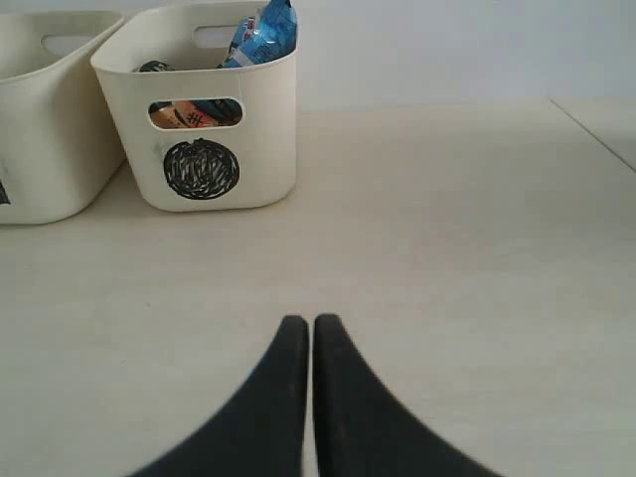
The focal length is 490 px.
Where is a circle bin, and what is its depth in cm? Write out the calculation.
Position in the image: (254, 151)
Edge pixels: (111, 111), (296, 101)
Size in the image = sqrt((296 - 111)^2 + (111 - 101)^2) = 185 px
Physical size ≈ 16.0 cm
Distance = focal length * physical size / size in the image = 490 * 16.0 / 185 = 42.4 cm
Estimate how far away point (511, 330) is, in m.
0.348
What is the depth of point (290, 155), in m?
0.481
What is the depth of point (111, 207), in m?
0.500
